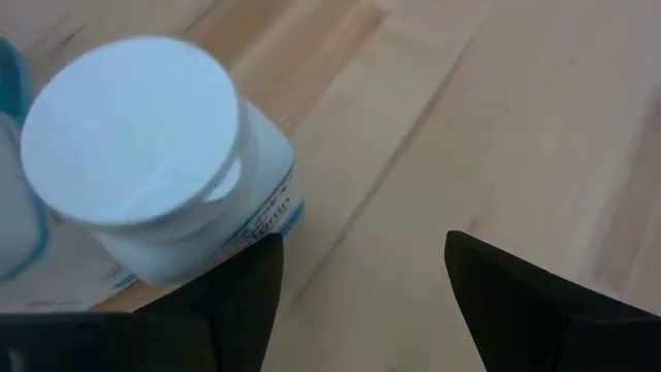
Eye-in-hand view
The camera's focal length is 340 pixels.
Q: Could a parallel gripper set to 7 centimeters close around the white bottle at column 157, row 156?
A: Yes
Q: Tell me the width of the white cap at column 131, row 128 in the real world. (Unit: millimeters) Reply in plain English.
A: The white cap at column 131, row 128 has a width of 39 millimeters.
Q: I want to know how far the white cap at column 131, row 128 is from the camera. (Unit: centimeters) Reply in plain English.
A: The white cap at column 131, row 128 sits 6.1 centimeters from the camera.
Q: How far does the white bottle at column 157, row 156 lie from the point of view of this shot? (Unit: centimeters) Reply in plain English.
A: The range from the camera to the white bottle at column 157, row 156 is 5.9 centimeters.
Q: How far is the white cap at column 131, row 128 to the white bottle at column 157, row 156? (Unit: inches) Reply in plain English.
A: The distance separating the white cap at column 131, row 128 and the white bottle at column 157, row 156 is roughly 0.3 inches.
